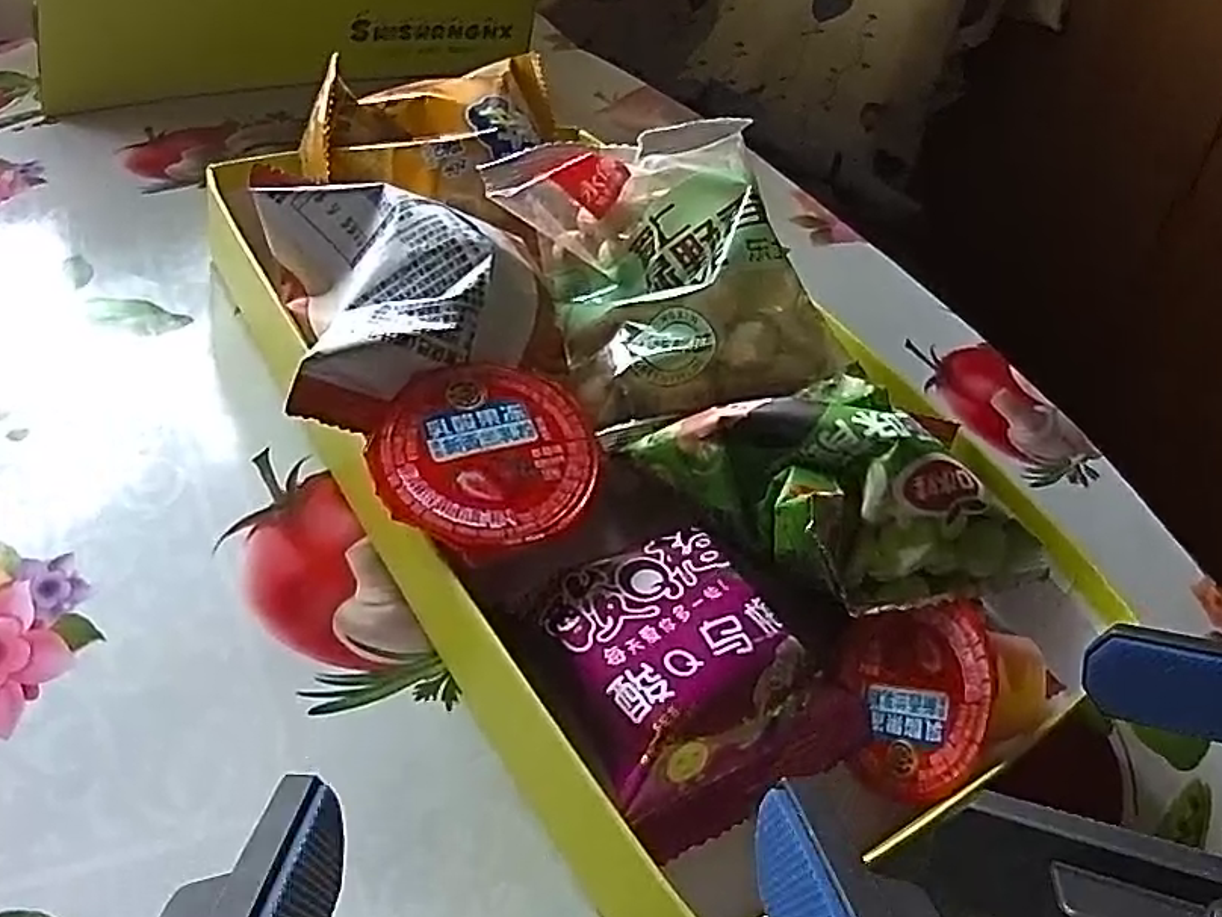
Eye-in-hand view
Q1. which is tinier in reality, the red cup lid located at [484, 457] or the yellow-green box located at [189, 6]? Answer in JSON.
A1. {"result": "red cup lid"}

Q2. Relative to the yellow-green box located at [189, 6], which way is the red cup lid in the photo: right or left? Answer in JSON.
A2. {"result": "right"}

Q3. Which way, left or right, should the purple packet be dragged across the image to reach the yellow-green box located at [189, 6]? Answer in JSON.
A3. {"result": "left"}

